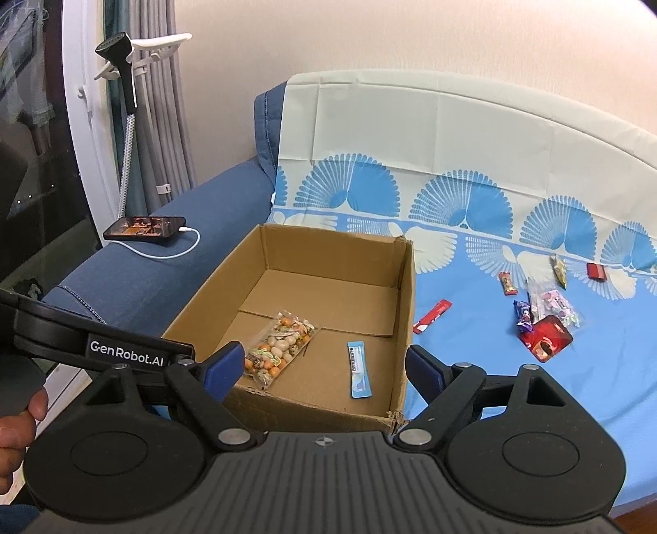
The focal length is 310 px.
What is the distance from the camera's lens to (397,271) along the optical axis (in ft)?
1.72

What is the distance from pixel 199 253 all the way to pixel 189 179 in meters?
0.73

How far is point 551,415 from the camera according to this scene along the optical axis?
2.11 inches

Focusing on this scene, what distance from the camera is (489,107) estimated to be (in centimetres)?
58.0

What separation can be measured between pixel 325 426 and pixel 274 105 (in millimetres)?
753

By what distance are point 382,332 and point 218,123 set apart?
0.94 m

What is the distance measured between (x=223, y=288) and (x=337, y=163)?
0.44 metres

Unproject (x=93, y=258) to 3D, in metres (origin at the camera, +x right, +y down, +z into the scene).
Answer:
(-0.385, -0.030, 0.403)

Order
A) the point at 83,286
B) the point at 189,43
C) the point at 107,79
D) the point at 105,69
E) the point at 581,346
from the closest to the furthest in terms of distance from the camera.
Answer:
the point at 83,286 < the point at 581,346 < the point at 105,69 < the point at 107,79 < the point at 189,43

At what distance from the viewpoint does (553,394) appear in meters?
0.07

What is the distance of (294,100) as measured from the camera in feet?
2.30

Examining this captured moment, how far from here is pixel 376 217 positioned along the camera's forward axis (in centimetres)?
70.9

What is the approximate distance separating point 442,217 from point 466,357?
1.206ft

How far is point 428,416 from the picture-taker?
0.06 metres

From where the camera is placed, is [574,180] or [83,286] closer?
[83,286]

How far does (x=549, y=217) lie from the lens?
61.2cm

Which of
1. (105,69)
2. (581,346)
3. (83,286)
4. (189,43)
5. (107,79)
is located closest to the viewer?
(83,286)

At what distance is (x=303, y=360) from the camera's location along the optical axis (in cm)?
41.3

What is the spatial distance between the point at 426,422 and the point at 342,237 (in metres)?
0.47

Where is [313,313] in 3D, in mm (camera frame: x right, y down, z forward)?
(-21, 60, 496)

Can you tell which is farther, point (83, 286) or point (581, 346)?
point (581, 346)

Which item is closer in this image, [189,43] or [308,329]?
[308,329]

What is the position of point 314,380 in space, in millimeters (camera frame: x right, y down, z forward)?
(-16, 136, 385)
